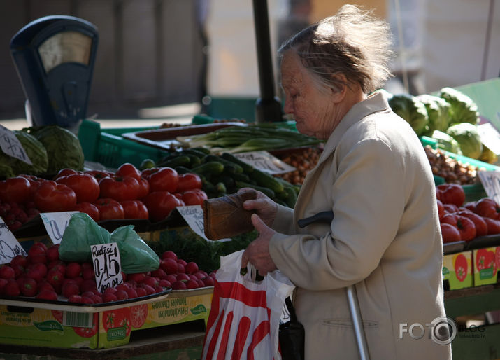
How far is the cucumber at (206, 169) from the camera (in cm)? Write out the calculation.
Edge pixels: (192, 169), (224, 169)
Actual size ≈ 18.8 cm
Apparent size = 224 - 192 = 32 px
Focal length ≈ 1380 px
Distance = focal length × actual size / apparent size = 1380 × 18.8 / 32 = 810.8 cm
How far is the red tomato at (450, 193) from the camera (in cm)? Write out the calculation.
Edge pixels: (436, 195), (465, 195)
Actual size ≈ 17.5 cm
Apparent size = 465 - 436 = 29 px
Distance = focal length × actual size / apparent size = 1380 × 17.5 / 29 = 832.8 cm
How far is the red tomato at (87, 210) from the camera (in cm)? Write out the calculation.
Edge pixels: (76, 205), (100, 218)
Actual size ≈ 12.8 cm
Apparent size = √((100 - 76)² + (218 - 205)²) = 27 px
Distance = focal length × actual size / apparent size = 1380 × 12.8 / 27 = 654.2 cm
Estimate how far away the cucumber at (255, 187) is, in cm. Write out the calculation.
Edge pixels: (236, 185), (275, 194)
Actual size ≈ 23.5 cm
Apparent size = √((275 - 236)² + (194 - 185)²) = 40 px
Distance = focal length × actual size / apparent size = 1380 × 23.5 / 40 = 810.8 cm
